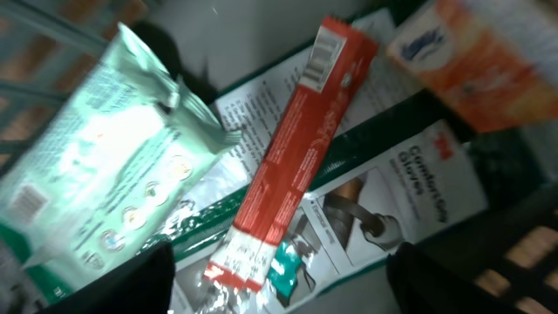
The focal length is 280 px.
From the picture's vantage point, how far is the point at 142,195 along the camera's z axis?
0.144m

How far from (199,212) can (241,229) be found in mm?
28

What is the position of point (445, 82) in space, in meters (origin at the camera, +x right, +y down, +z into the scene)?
(0.082, -0.037, 0.139)

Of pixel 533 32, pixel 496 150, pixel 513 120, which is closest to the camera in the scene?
pixel 533 32

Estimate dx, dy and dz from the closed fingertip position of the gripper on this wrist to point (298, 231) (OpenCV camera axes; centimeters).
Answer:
(1.1, 0.8, 6.4)

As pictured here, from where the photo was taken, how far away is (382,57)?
5.96 inches

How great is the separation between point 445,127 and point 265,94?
100mm

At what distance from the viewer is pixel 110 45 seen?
0.455 feet

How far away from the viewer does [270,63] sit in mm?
157

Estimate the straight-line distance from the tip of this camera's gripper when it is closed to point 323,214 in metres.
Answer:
0.068

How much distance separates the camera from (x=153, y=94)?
13.8 cm

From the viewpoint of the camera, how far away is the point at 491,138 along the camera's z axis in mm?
157

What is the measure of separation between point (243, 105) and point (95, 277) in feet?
0.414

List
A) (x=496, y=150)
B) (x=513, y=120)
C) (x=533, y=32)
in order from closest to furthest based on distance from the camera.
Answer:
(x=533, y=32) → (x=513, y=120) → (x=496, y=150)

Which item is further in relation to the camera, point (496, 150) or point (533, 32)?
point (496, 150)

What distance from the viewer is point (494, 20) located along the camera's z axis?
0.348 ft

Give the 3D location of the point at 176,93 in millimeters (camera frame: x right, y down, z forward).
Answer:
(-53, -32, 143)

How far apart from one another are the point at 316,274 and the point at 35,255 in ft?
0.520

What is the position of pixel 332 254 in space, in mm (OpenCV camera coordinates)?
(30, 55, 162)

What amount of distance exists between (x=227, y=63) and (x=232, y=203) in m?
0.079

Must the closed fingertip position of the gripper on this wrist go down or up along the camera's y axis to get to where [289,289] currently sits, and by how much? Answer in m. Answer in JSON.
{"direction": "down", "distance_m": 0.043}

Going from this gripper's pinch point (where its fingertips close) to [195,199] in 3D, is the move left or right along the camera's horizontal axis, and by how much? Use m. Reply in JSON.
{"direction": "left", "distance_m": 0.047}

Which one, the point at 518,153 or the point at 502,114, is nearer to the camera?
the point at 502,114

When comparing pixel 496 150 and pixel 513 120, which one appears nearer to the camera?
pixel 513 120

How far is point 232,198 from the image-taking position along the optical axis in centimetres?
16.1

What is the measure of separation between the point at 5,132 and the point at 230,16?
0.412 feet

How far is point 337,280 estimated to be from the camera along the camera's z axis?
6.66 inches
